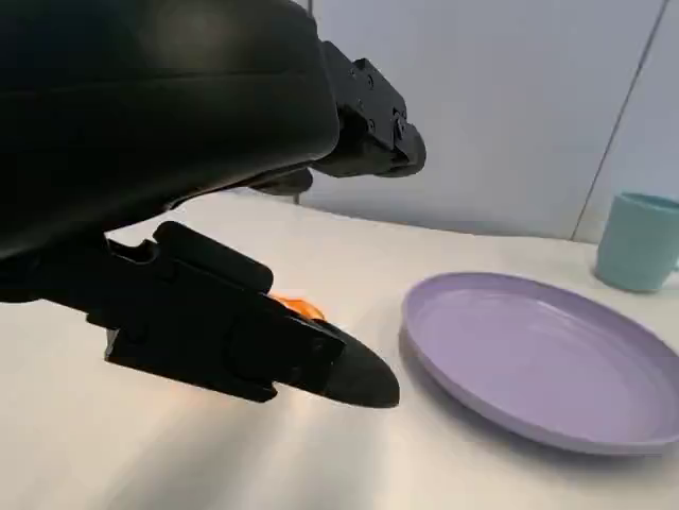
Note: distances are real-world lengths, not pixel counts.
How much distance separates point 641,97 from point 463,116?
0.205 m

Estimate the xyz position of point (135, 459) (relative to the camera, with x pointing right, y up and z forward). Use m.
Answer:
(-0.097, -0.094, 0.192)

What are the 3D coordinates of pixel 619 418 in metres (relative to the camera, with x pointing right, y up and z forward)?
(0.167, -0.099, 0.253)

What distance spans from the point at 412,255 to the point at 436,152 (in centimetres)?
15.9

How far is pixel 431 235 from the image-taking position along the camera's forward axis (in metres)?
0.529

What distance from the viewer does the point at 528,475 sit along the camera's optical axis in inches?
8.31

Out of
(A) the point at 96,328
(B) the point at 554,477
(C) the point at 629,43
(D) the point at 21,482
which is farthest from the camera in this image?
(C) the point at 629,43

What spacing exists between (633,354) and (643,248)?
159 millimetres

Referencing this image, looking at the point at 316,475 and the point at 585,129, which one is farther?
the point at 585,129

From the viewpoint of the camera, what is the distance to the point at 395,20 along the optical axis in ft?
1.536

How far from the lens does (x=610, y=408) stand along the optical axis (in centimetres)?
26.1

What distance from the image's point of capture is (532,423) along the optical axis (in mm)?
207

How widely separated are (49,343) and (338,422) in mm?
188

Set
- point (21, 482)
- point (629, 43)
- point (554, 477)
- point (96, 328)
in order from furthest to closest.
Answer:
point (629, 43) > point (96, 328) > point (554, 477) > point (21, 482)

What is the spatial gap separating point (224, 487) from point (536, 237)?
1.669 ft

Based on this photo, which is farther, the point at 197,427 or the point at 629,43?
the point at 629,43

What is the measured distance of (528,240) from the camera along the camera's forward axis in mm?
545

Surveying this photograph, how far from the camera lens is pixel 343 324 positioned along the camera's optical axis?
0.317m

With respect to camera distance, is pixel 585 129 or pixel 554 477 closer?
pixel 554 477

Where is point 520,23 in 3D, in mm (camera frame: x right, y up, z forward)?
(194, 259, 459)

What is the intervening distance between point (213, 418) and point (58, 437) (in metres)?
0.071

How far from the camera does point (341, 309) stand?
337 mm

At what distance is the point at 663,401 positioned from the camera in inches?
10.43
